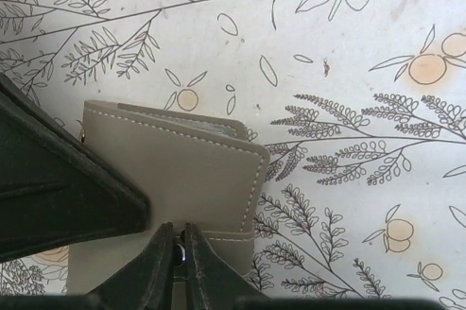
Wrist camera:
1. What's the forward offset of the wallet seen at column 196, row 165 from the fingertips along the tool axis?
Approximately 0.8 in.
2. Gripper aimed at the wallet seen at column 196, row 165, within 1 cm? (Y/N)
N
